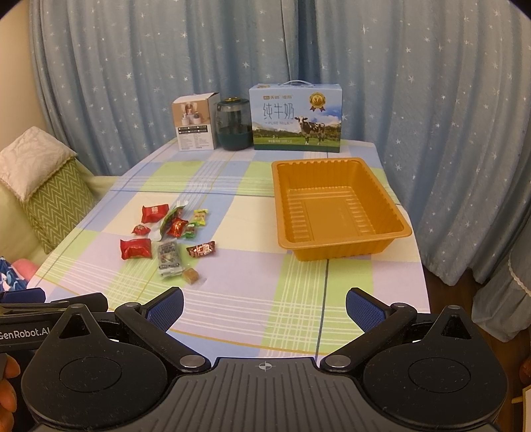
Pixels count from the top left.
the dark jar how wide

The estimated width of the dark jar is 11.2 cm.

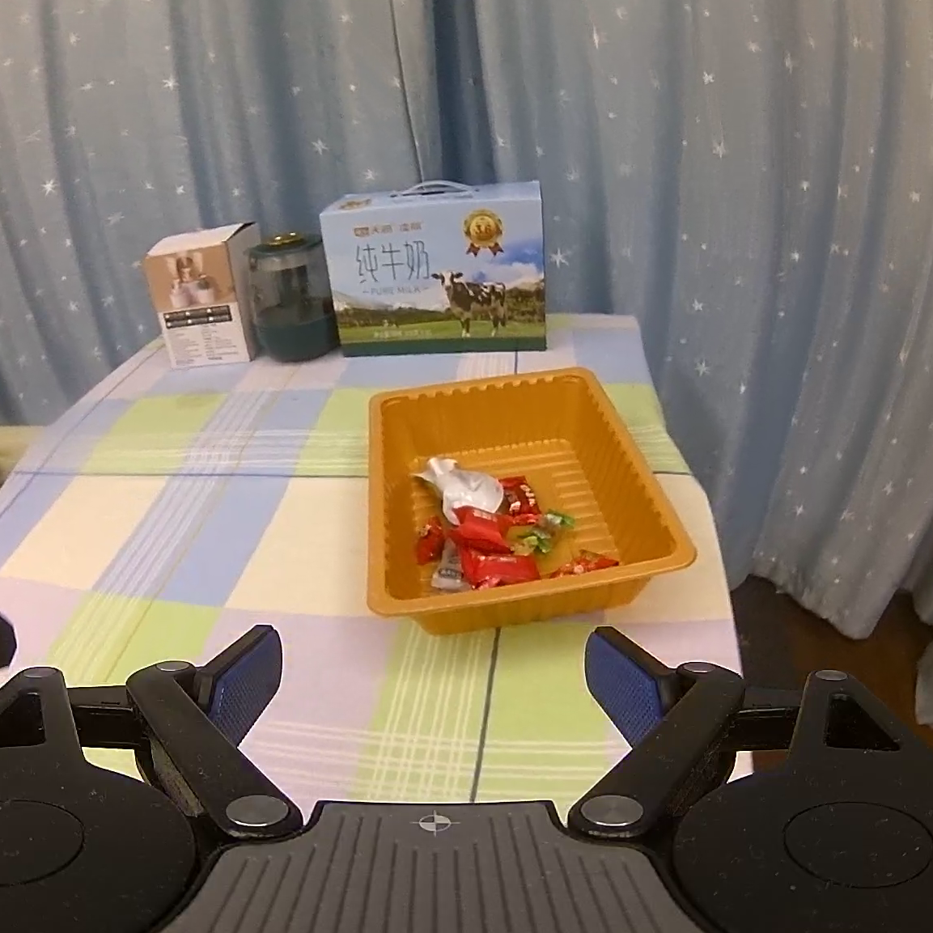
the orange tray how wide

The estimated width of the orange tray is 21.9 cm.

